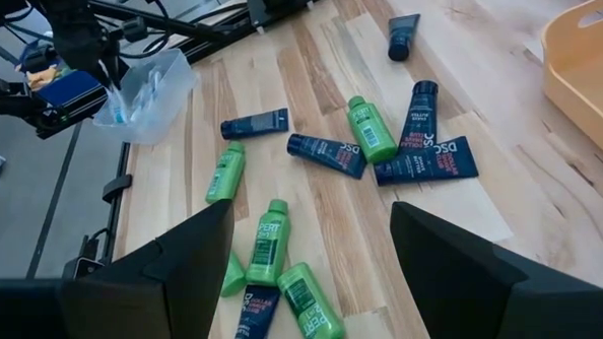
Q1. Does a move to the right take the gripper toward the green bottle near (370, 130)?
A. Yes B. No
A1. A

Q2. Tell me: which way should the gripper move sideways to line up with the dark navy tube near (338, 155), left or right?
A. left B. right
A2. B

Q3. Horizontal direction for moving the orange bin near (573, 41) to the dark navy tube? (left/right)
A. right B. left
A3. B

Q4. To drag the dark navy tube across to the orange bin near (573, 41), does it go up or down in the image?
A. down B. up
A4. B

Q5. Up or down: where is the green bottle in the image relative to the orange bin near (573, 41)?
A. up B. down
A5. B

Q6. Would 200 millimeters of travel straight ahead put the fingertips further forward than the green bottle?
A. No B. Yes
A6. A

